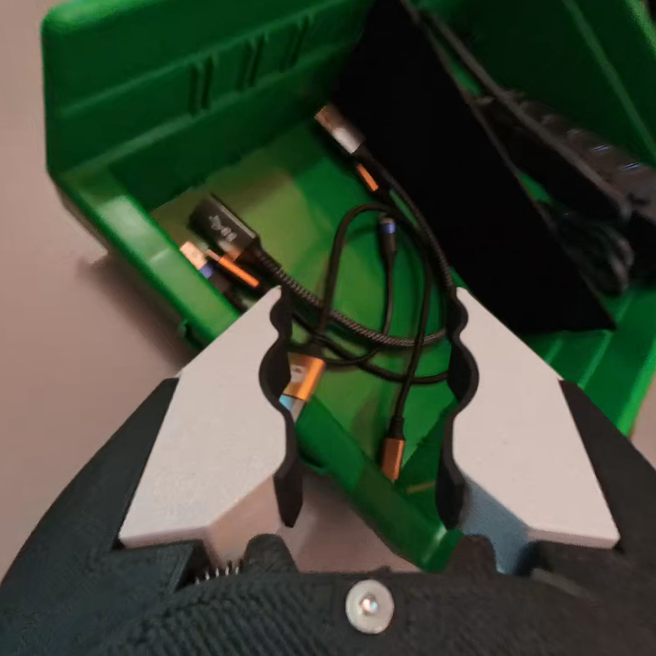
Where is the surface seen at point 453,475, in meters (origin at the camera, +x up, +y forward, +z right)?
(-0.026, 0.070, 0.023)

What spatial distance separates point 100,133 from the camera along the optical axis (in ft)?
0.442

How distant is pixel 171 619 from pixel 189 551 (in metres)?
0.011

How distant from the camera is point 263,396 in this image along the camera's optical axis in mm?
88

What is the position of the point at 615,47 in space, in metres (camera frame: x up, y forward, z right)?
(0.172, 0.228, 0.177)

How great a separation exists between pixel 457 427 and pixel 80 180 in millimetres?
142

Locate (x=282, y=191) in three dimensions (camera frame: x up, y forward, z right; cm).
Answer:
(7.5, 22.4, -2.3)

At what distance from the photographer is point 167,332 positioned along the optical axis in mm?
195

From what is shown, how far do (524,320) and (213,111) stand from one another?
0.653 ft

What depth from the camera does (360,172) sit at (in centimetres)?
23.7

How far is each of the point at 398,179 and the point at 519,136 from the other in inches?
2.84

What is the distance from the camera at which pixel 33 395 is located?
0.173 metres

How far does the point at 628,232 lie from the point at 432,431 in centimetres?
15.4

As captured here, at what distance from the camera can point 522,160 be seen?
0.746 ft

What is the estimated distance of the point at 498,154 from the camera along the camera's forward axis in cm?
17.8

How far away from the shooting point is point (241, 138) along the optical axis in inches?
7.81

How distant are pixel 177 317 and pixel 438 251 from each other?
15.3 cm

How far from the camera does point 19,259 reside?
17.9 cm
